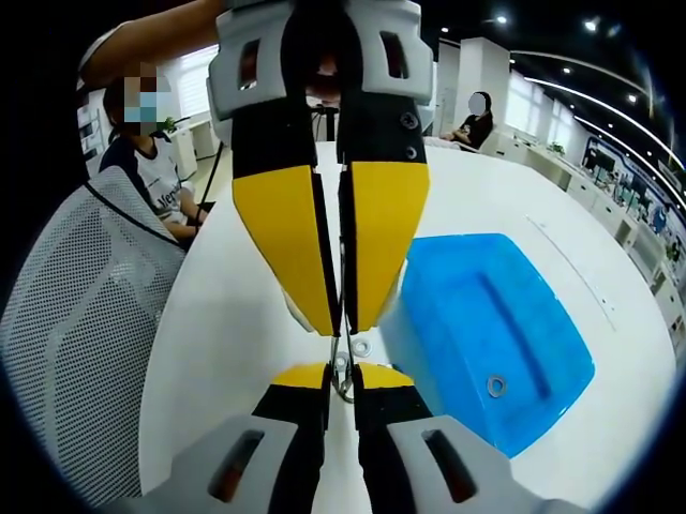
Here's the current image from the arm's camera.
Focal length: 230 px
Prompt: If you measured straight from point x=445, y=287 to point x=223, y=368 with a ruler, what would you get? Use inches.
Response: ~8.1 inches.

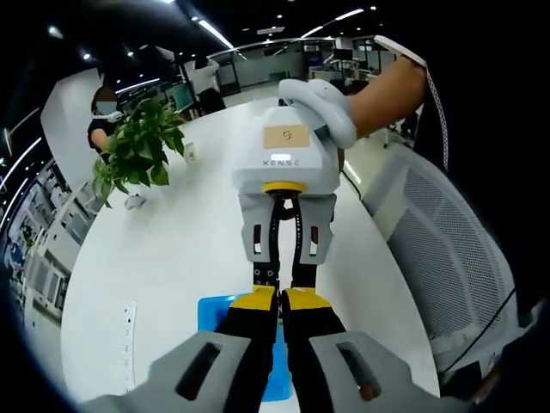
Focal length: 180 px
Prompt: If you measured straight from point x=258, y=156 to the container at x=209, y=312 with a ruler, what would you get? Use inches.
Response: ~10.7 inches.

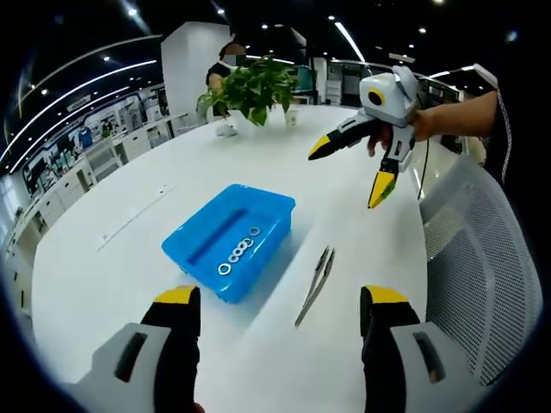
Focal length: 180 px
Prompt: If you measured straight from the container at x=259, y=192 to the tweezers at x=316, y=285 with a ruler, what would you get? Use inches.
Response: ~6.4 inches.

